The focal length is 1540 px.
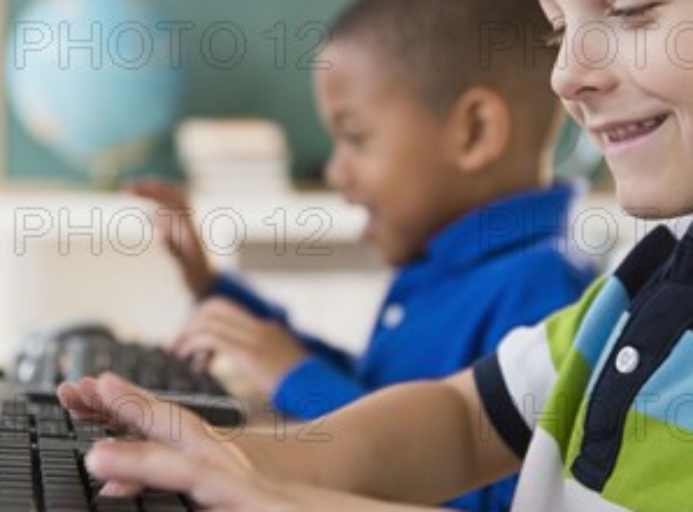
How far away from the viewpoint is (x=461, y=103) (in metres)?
1.82

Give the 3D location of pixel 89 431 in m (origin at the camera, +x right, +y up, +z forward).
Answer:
(-0.14, -0.10, 0.84)

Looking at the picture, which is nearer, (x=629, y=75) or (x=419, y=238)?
(x=629, y=75)

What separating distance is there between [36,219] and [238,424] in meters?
2.50

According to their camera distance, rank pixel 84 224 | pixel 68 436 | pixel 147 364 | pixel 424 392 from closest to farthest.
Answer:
pixel 68 436 → pixel 424 392 → pixel 147 364 → pixel 84 224

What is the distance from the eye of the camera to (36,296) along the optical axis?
12.5 ft

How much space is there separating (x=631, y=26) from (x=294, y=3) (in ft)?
10.1

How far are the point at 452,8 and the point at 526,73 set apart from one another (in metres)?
0.12

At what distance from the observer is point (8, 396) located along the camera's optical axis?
1.16m

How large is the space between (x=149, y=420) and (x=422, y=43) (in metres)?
1.14

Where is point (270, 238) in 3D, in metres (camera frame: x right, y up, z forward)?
(-0.18, 0.04, 3.70)

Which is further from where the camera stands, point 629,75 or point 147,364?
point 147,364

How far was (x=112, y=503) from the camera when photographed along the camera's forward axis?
0.64 m

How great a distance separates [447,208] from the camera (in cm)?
182

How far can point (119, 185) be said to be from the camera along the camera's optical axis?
12.2 feet

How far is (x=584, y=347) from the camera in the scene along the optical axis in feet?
3.29

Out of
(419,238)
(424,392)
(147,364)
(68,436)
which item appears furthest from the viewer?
(419,238)

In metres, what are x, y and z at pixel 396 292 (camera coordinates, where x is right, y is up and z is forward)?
(0.06, -0.04, 1.75)

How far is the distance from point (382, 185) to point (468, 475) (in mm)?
833

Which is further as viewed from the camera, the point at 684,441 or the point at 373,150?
the point at 373,150

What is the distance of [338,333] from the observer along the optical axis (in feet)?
12.6

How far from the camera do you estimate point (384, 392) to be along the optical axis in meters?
1.03

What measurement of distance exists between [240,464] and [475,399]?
42 cm
